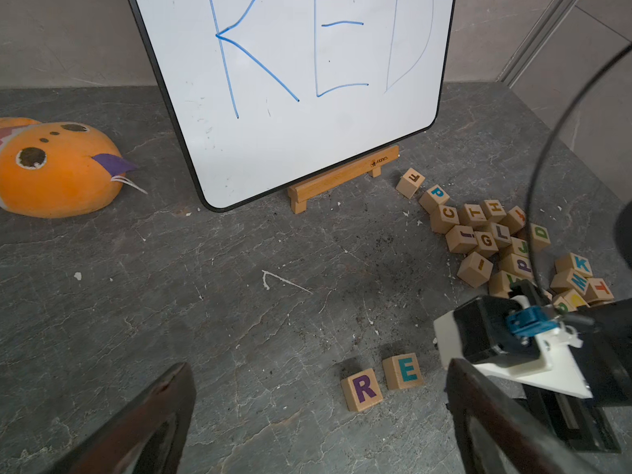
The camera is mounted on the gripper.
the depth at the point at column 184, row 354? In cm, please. approximately 29 cm
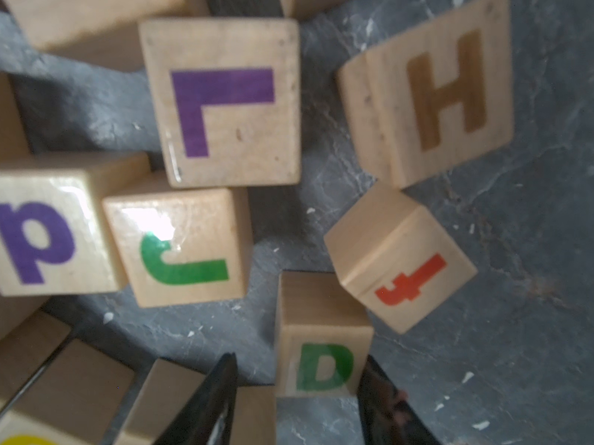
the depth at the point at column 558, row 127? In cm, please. approximately 9 cm
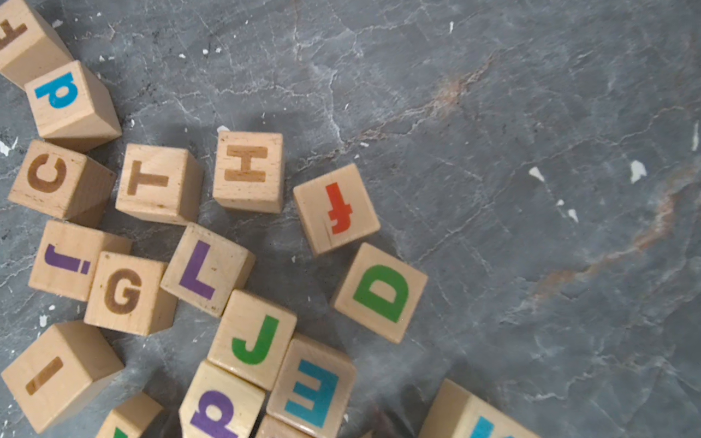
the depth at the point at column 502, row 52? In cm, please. approximately 21 cm
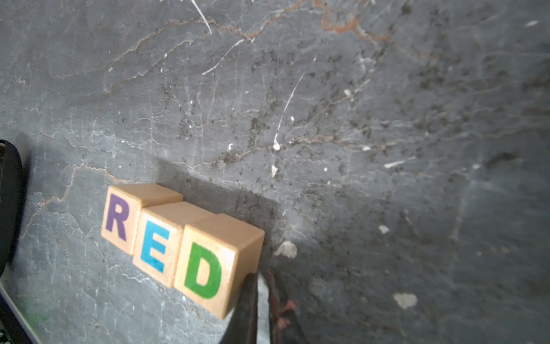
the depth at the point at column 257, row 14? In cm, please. approximately 11 cm
